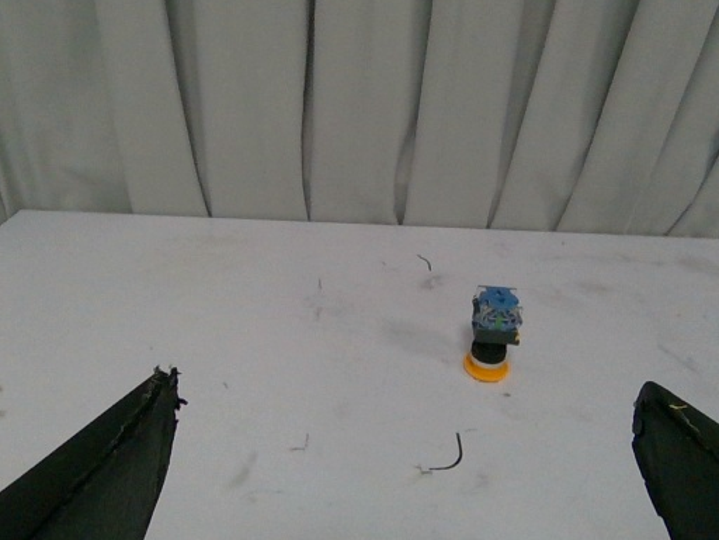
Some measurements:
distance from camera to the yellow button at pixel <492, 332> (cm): 45
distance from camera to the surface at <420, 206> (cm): 68
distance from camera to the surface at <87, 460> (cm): 7
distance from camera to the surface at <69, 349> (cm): 49
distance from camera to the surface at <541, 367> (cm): 50
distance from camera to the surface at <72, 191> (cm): 69
